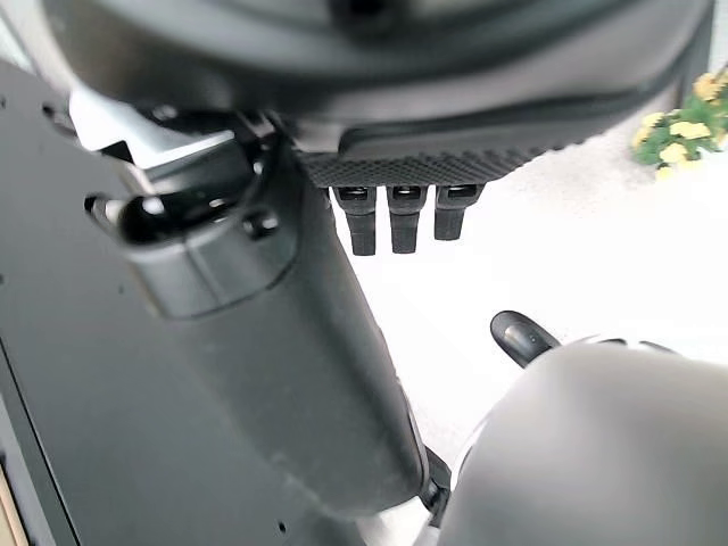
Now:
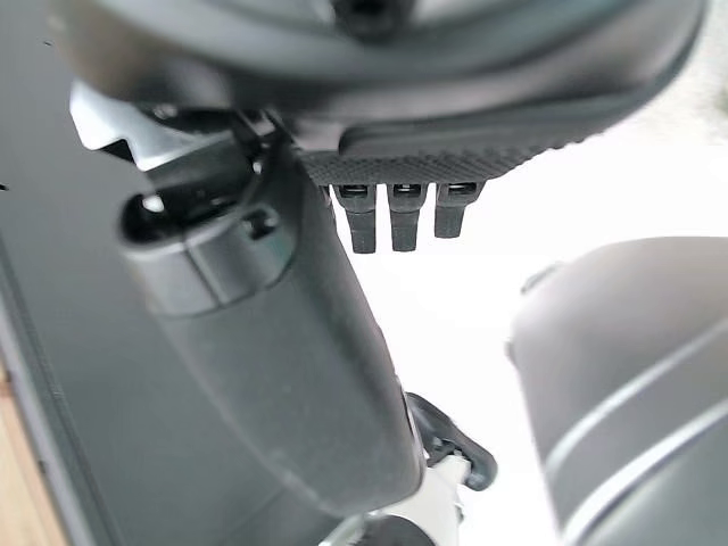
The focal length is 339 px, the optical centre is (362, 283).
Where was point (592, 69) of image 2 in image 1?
on the gripper
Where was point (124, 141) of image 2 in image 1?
on the gripper
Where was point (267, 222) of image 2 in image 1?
on the gripper
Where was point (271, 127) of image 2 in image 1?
on the gripper
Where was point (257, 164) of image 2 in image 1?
on the gripper
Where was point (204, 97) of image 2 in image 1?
on the gripper
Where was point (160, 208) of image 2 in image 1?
on the gripper
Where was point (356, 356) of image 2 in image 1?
on the gripper
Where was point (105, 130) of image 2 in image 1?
on the gripper
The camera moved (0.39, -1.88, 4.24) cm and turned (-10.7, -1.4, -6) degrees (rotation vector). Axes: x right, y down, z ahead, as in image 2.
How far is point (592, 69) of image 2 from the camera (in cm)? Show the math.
In image 1: it moves with the camera, so can't triangulate
Estimated depth ≈ 4.7 cm
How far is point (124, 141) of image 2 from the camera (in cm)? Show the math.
In image 1: it moves with the camera, so can't triangulate
Estimated depth ≈ 5.5 cm
